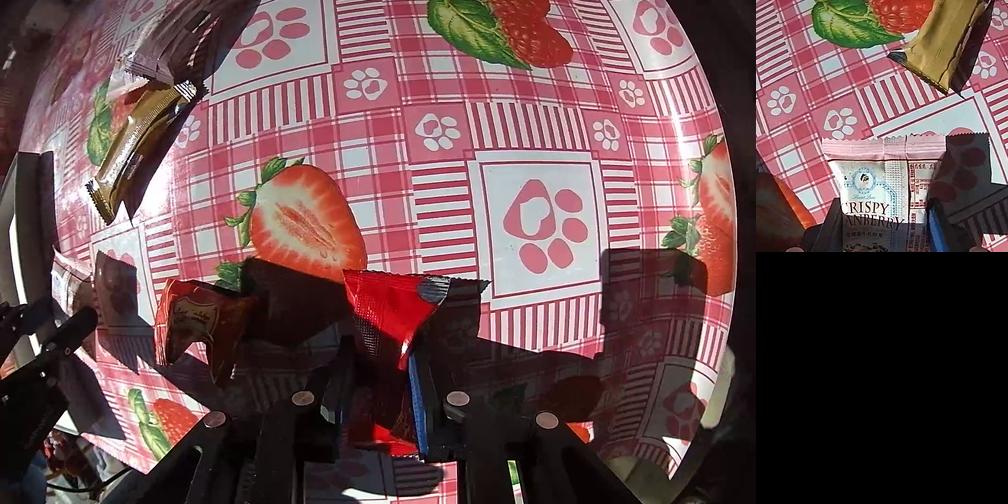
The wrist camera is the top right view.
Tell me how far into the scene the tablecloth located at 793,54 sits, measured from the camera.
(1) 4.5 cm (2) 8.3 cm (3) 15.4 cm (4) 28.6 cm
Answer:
(3) 15.4 cm
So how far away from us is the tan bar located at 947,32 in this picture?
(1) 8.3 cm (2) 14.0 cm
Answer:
(2) 14.0 cm
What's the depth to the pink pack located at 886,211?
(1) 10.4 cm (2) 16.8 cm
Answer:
(1) 10.4 cm
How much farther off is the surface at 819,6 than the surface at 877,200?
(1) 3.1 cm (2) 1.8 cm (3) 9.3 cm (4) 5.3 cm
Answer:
(4) 5.3 cm
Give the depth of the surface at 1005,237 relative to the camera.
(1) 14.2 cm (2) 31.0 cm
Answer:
(1) 14.2 cm
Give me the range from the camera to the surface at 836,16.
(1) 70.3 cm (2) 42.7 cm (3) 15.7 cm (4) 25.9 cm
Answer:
(3) 15.7 cm
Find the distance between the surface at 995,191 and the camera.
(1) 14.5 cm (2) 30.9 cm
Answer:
(1) 14.5 cm
